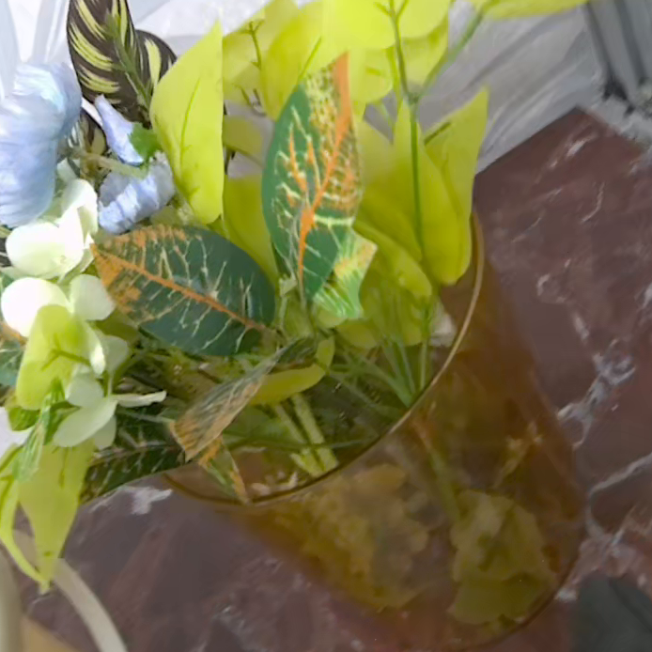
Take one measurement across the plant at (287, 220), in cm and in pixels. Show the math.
Physical size ~ 18.7 cm
Edge pixels: (17, 74), (440, 303)
Apparent size = sqrt((440 - 17)**2 + (303 - 74)**2) = 481 px
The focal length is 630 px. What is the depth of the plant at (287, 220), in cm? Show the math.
Distance from the camera = focal length * physical size / apparent size = 630 * 18.7 / 481 = 24.5 cm
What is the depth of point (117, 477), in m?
0.24
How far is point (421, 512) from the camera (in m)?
0.23
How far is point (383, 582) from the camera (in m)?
0.26
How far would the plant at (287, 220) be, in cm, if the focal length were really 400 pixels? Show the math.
Distance from the camera = focal length * physical size / apparent size = 400 * 18.7 / 481 = 15.6 cm
